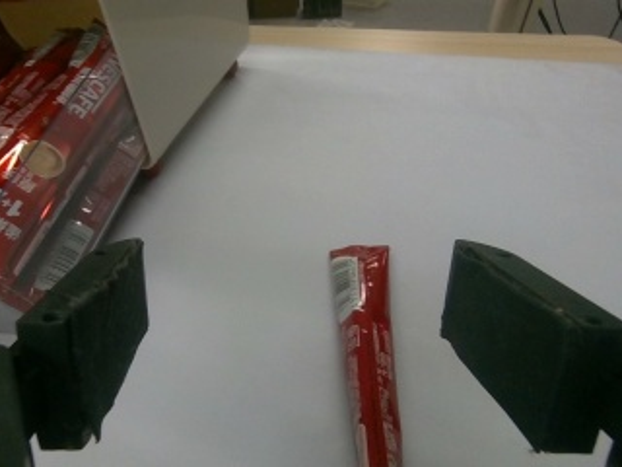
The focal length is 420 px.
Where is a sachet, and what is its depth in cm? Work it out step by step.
Pixel: (366, 341)
Edge pixels: (345, 358), (392, 354)
Size in pixels = √((392 − 345)² + (358 − 354)²) = 47 px
Physical size ≈ 1.7 cm
Depth = focal length × physical size / size in pixels = 420 × 1.7 / 47 = 15.2 cm
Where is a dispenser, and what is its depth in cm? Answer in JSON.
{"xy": [175, 67], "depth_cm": 22.9}
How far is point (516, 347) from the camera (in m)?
0.076
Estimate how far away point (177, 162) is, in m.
0.257
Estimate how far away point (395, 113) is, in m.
0.271
